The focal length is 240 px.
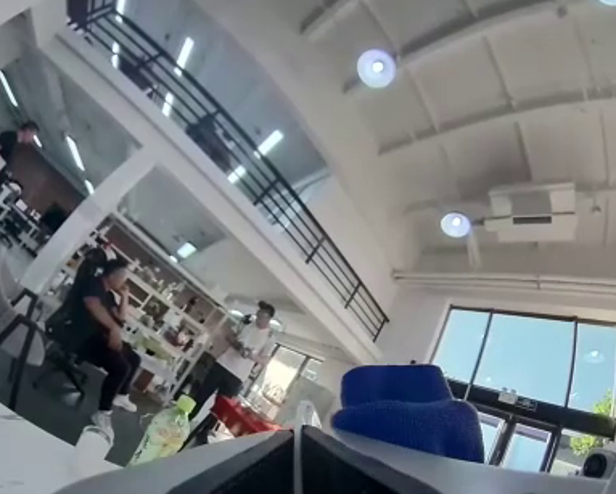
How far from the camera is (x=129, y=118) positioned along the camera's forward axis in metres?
2.433

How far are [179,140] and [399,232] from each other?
4.900 metres

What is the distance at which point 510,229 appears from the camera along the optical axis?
149.00 inches

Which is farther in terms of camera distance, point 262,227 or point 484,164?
point 484,164

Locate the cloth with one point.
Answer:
(410, 409)

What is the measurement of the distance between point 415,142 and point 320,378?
547.6 cm

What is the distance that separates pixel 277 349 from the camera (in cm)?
681.4

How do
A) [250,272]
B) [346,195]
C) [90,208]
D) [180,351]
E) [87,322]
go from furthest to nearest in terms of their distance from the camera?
[346,195] > [250,272] > [180,351] > [90,208] > [87,322]

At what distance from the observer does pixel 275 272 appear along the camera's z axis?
3.482 metres

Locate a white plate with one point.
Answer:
(296, 475)

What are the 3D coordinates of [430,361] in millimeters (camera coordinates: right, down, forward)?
(2503, 2170, 4254)

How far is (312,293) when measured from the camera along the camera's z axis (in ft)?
12.630

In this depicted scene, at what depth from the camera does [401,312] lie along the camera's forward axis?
5.325 meters

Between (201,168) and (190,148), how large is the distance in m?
0.276

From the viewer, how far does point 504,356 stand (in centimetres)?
346.3

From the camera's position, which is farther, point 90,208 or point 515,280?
point 515,280

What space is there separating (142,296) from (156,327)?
4310mm

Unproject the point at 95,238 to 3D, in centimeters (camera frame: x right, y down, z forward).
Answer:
(-238.3, -22.0, 225.7)

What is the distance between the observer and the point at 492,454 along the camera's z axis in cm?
232.8
